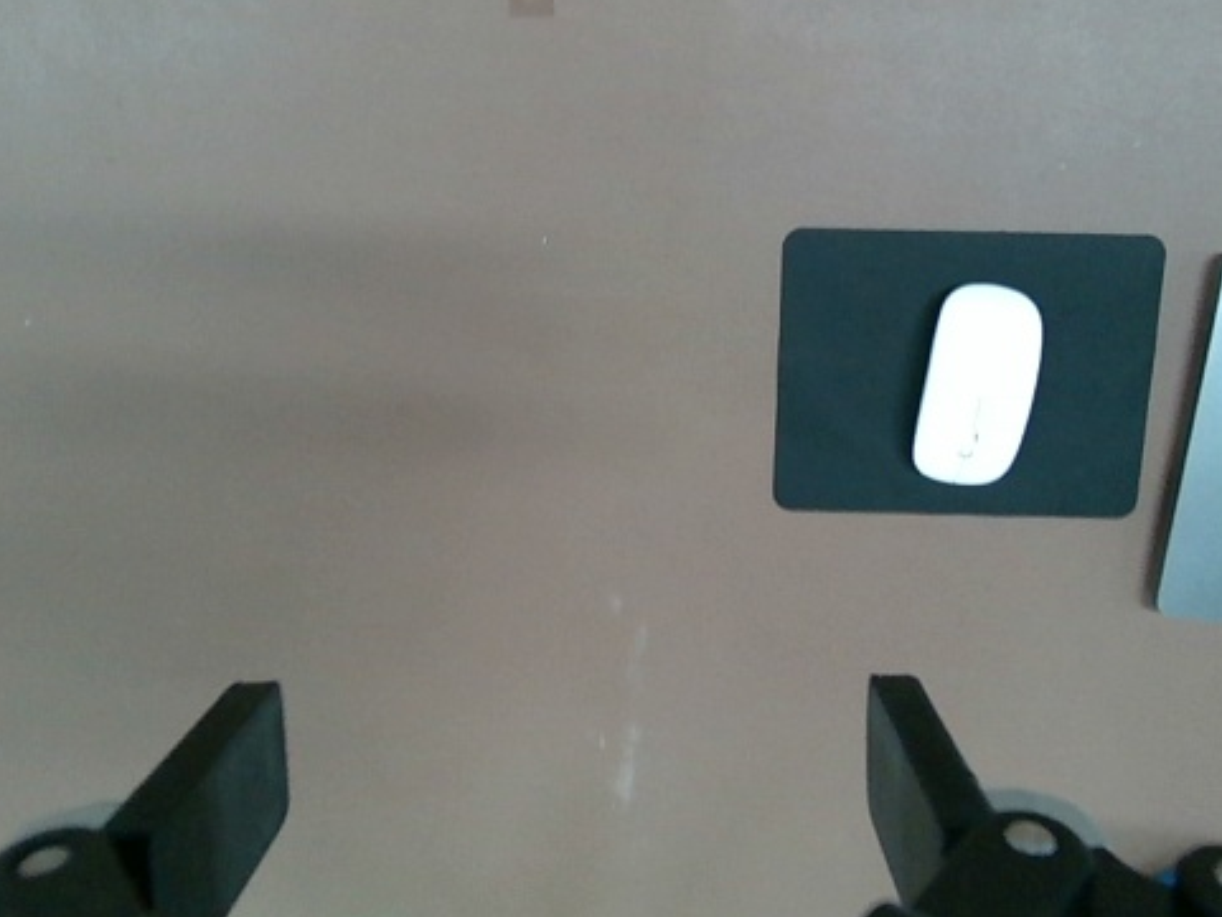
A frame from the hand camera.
the mouse @ (x=987, y=331) size along longest axis: 4.4 inches
the mouse @ (x=987, y=331) grasp width: 2.3 inches
the mouse @ (x=987, y=331) depth estimate: 21.0 inches
